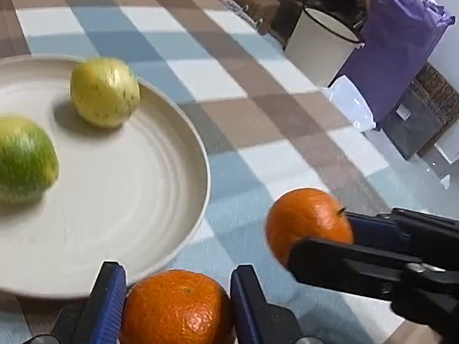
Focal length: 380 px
Operator: In which direction, leftward or rightward from the camera, would a sideways sweep of the yellow fruit near x=104, y=92 bring it into contact with the green citrus near x=12, y=159?
A: rightward
B: leftward
Robot: B
Operator: Coming at the yellow fruit near x=104, y=92 from the side opposite the green citrus near x=12, y=159: is that the left or right in the camera image?
A: left
B: right
Robot: B
Operator: If someone viewed this photo upside down, would the green citrus near x=12, y=159 look higher than the yellow fruit near x=104, y=92 to them?
A: yes
B: no
Robot: A
Operator: If a printer prints this photo starting from its bottom edge, which of the yellow fruit near x=104, y=92 or the green citrus near x=12, y=159 gets printed first?
A: the yellow fruit
B: the green citrus
Robot: B
